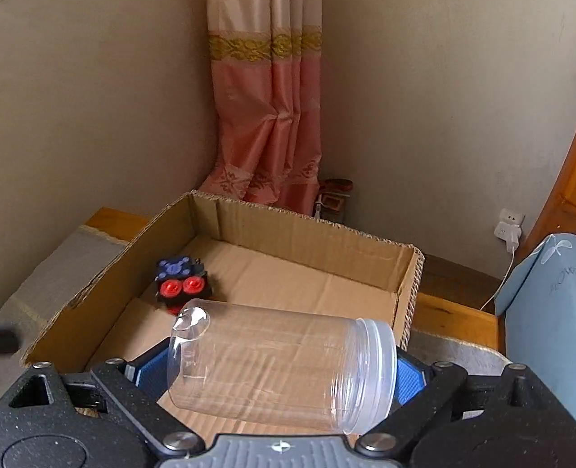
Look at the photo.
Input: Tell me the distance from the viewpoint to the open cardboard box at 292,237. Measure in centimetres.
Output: 34.2
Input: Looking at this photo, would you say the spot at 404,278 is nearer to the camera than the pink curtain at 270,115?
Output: yes
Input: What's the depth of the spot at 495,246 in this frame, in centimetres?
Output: 98.2
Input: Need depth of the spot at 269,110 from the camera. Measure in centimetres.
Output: 68.6
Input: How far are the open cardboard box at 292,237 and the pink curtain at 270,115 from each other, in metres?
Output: 0.440
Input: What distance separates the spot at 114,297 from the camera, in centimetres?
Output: 27.6
